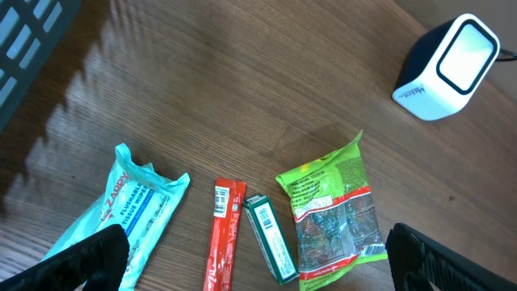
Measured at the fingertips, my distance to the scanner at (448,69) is 38.7 centimeters.
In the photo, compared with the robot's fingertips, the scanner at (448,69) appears higher.
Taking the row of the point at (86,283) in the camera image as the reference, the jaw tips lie above it.
